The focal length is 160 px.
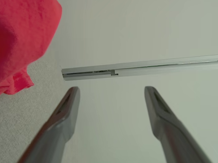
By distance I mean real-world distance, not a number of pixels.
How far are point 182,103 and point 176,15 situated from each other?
17.29 inches

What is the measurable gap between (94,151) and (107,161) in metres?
0.123

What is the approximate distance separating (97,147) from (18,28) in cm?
100.2

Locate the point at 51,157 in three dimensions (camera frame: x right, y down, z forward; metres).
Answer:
(-0.023, 0.030, 0.066)

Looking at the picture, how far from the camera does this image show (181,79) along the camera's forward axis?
2.509 feet

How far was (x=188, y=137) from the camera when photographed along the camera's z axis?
0.218 ft

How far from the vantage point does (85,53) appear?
0.724 meters

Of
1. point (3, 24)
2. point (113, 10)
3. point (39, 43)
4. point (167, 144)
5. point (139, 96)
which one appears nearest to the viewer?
point (167, 144)

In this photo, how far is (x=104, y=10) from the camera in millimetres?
635

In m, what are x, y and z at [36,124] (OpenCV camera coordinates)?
(-0.112, 0.066, 0.256)

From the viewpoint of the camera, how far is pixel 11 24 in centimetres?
11.2

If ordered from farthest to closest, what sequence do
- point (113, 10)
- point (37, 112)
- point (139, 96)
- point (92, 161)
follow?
point (92, 161)
point (139, 96)
point (113, 10)
point (37, 112)

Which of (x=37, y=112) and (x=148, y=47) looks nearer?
(x=37, y=112)

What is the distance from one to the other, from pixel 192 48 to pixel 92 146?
2.568 ft

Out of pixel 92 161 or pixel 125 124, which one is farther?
pixel 92 161

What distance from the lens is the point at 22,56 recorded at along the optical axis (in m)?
0.129

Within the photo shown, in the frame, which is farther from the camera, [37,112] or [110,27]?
[110,27]

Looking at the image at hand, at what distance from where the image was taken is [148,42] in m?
0.694

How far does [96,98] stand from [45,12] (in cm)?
72.7

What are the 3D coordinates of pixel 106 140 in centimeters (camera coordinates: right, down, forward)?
(-1.2, 35.4, 98.4)

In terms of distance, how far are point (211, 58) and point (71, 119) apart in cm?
79.0

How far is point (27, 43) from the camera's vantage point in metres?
0.126

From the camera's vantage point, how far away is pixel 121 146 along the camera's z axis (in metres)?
1.005
